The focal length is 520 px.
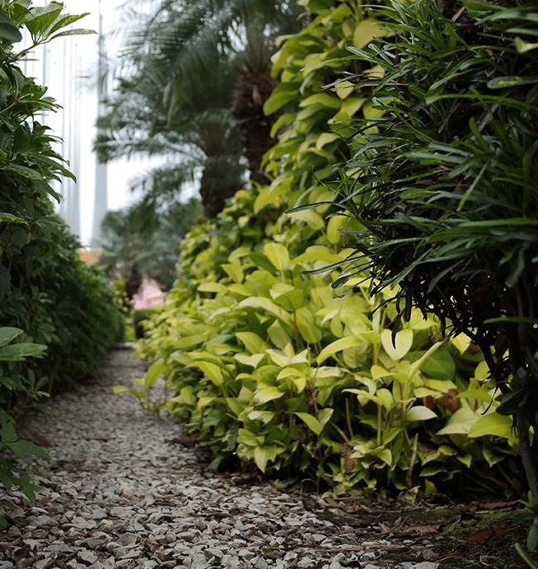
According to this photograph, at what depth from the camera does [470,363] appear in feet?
7.58

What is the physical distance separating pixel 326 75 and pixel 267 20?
5742 millimetres

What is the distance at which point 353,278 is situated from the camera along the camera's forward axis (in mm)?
2225

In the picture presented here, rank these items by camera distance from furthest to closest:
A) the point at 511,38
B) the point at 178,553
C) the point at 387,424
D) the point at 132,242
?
the point at 132,242 → the point at 387,424 → the point at 178,553 → the point at 511,38

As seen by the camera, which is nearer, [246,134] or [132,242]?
[246,134]

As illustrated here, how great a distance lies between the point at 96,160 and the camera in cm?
1164

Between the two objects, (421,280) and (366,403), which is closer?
(421,280)

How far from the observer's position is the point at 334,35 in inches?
121

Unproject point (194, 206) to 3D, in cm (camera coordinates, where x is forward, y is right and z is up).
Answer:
(1406, -204, 213)

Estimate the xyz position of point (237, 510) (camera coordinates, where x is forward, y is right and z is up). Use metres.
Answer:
(1.98, -0.12, -0.86)

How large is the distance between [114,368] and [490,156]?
6685mm

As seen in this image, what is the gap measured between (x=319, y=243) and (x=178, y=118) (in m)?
8.32

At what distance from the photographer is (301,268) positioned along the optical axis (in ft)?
9.21

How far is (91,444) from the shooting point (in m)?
3.06

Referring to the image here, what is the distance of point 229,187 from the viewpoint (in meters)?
10.6

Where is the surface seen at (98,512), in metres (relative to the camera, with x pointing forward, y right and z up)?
(1.87, -0.62, -0.82)

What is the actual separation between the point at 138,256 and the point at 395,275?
18.8 m

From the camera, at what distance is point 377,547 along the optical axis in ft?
5.22

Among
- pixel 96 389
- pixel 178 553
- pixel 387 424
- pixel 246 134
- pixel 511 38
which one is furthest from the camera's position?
pixel 246 134

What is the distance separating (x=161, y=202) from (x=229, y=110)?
324cm

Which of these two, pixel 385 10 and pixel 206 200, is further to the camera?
pixel 206 200

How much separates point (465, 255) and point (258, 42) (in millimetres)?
7865

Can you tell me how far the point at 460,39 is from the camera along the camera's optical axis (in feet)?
3.36
